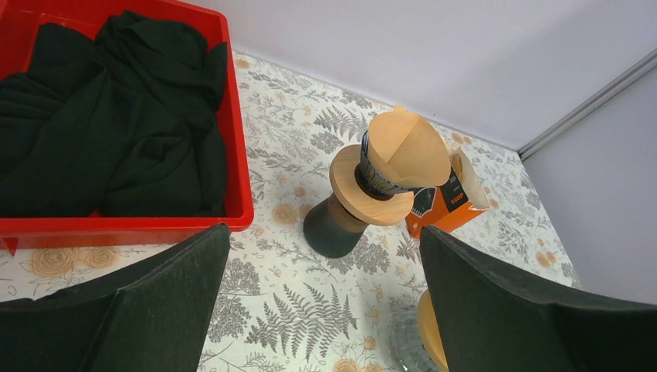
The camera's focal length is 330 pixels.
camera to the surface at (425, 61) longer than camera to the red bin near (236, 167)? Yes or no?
yes
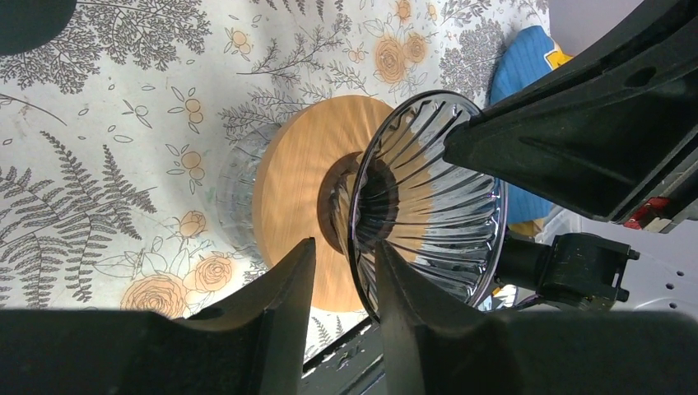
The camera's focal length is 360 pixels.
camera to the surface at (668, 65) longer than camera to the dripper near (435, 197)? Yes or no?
no
